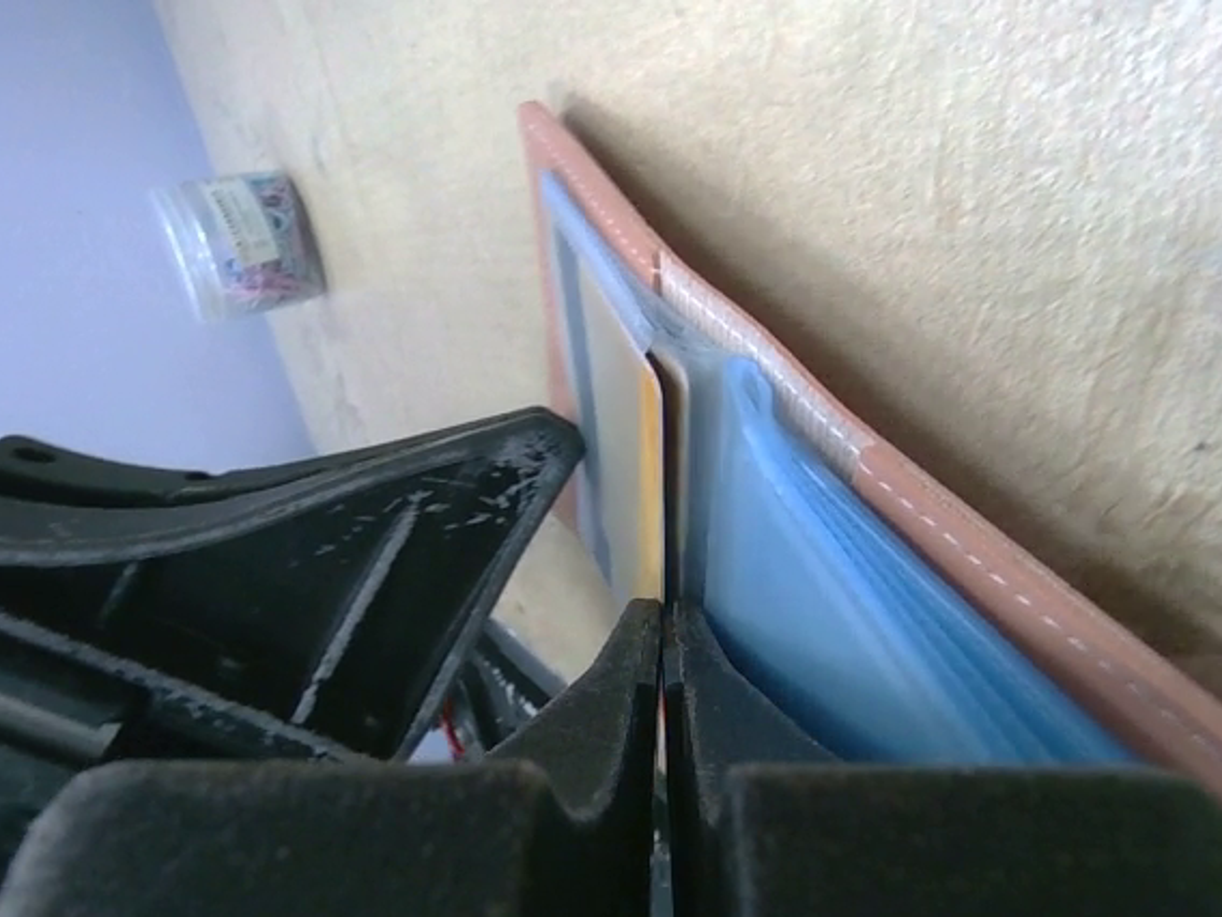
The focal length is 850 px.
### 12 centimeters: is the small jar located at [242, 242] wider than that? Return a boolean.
false

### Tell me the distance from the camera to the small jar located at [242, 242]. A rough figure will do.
roughly 36 centimeters

